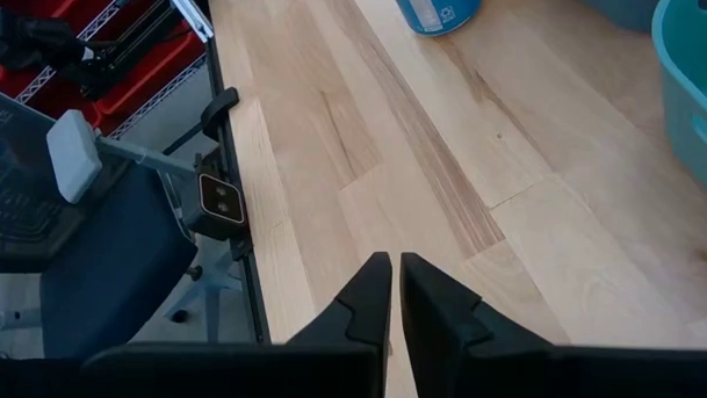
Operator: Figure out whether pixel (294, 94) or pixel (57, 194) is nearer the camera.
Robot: pixel (294, 94)
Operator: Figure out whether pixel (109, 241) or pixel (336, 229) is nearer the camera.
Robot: pixel (336, 229)
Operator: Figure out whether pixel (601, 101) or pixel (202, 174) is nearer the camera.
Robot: pixel (601, 101)
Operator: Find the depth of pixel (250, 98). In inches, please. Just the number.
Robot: 16.7
